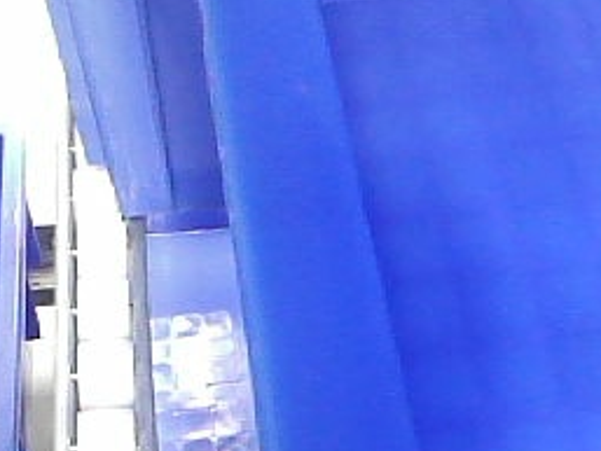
Input: Estimate the camera's range to the spot at pixel (323,181).
Output: Roughly 18.8cm from the viewpoint.
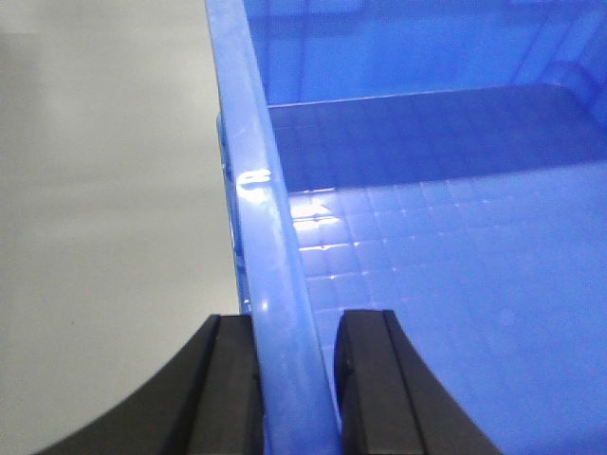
Input: Estimate the camera's range to the spot at pixel (341,308).
Output: Roughly 27.9cm from the viewpoint.
